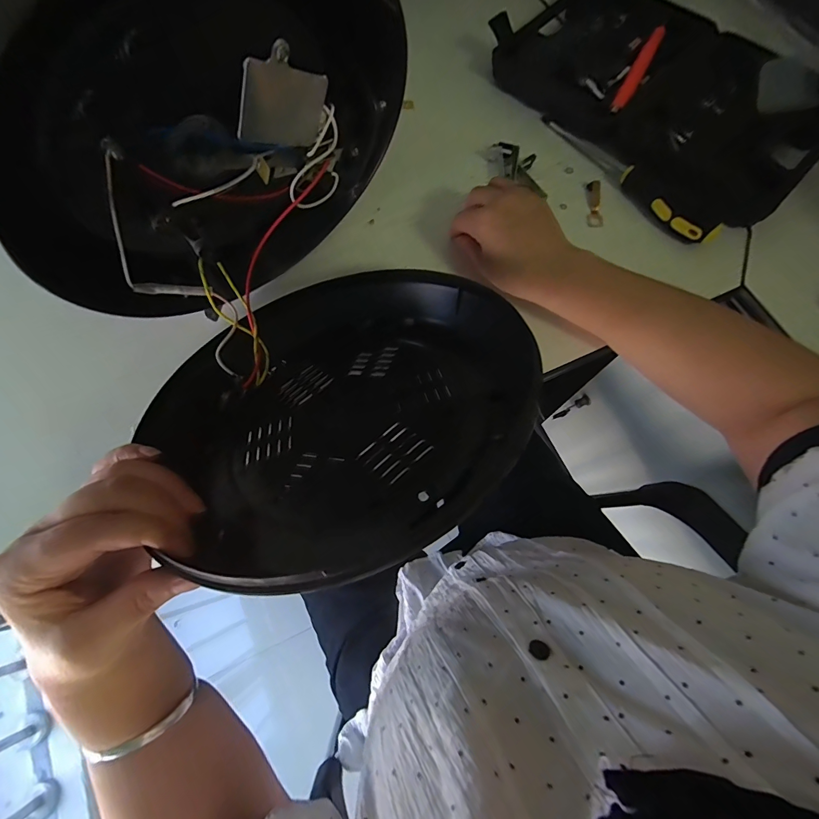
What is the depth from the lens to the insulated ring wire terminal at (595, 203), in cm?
38.8
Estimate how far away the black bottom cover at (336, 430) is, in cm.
26.1
